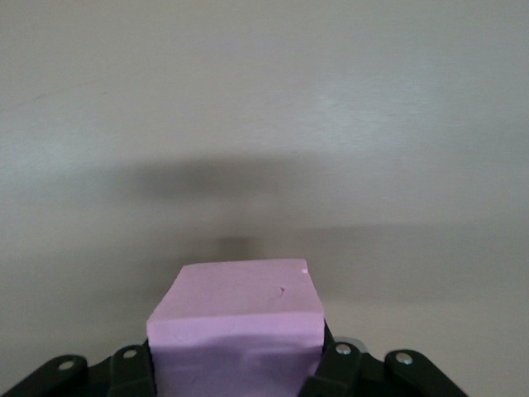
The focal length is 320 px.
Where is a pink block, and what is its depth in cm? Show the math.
Pixel: (235, 328)
Endpoints: (147, 327), (323, 327)
Apparent size = 323 − 147 = 176 px
Real size ≈ 6.8 cm
Depth = focal length × real size / apparent size = 320 × 6.8 / 176 = 12.4 cm
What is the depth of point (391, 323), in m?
0.258
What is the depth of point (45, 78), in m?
0.240
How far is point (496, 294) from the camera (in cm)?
25.0
